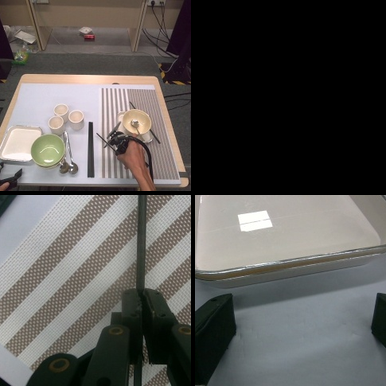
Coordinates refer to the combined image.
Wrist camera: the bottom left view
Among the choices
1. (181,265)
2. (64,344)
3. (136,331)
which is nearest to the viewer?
(136,331)

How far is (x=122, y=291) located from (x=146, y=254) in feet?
0.10

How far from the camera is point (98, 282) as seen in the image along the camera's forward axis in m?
0.12

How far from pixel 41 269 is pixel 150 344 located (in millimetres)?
83

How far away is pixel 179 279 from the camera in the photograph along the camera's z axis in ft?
0.35

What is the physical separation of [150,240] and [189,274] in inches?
1.32

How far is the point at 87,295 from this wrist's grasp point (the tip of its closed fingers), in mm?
33

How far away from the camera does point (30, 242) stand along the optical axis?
11.7cm

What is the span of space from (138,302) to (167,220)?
58mm

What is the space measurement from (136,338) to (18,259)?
0.09 metres

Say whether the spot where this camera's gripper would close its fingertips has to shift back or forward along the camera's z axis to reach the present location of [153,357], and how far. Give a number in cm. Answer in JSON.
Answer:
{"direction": "back", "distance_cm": 3.6}

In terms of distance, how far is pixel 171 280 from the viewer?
0.351 ft

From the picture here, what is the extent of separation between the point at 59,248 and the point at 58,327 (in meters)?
0.05

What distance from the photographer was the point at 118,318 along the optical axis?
0.08 meters

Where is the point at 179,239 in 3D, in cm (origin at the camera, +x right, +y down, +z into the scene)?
(5.3, -3.2, 10.2)

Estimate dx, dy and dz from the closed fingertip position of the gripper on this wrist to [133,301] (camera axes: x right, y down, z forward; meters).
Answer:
(-0.009, -0.001, -0.026)

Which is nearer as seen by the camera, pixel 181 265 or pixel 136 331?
pixel 136 331

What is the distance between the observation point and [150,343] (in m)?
0.07

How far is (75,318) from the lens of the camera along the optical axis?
121mm

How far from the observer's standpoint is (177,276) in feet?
0.35

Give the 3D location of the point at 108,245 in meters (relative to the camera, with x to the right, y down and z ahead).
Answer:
(0.009, -0.029, 0.110)

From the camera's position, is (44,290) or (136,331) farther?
(44,290)

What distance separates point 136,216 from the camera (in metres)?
0.10

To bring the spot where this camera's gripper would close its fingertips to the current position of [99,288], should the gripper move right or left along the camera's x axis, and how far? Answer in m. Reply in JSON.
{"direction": "left", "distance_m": 0.024}

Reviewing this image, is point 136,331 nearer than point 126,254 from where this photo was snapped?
Yes

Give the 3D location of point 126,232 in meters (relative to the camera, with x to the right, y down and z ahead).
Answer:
(0.020, -0.037, 0.107)

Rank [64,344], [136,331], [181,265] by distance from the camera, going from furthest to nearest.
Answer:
[64,344] → [181,265] → [136,331]
